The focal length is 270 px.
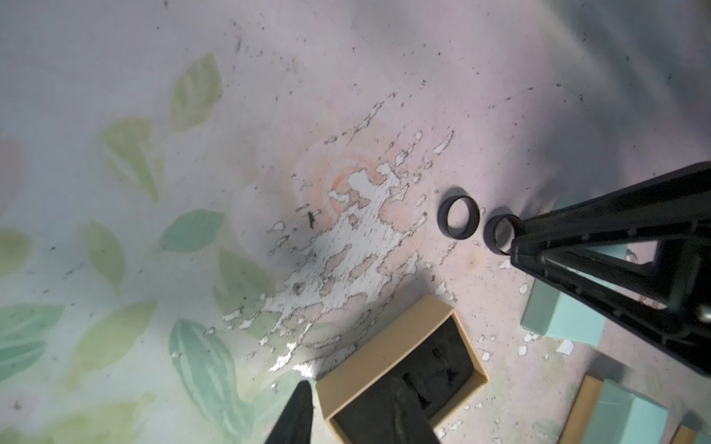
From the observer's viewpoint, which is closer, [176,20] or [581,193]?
[176,20]

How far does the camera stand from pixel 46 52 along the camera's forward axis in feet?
0.305

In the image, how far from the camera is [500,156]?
15.8 centimetres

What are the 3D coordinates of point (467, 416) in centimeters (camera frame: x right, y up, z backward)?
(7.2, -11.7, -16.6)

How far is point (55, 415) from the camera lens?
10.0 centimetres

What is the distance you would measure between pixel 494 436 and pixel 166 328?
20.7 cm

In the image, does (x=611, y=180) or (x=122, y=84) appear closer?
(x=122, y=84)

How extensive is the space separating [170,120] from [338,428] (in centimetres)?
14.2

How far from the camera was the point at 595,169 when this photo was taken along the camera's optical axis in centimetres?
18.4

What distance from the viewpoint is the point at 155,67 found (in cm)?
10.3

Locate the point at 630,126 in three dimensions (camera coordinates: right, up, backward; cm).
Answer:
(18.9, 6.1, -19.0)

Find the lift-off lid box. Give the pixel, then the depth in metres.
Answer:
(394, 348), 0.124 metres

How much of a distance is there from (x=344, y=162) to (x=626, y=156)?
0.206 meters

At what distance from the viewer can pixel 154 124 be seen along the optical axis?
104mm

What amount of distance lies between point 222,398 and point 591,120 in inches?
10.33

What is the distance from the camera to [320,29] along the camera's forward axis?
0.398ft

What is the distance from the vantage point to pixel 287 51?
0.385ft

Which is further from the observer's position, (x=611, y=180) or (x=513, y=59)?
(x=611, y=180)
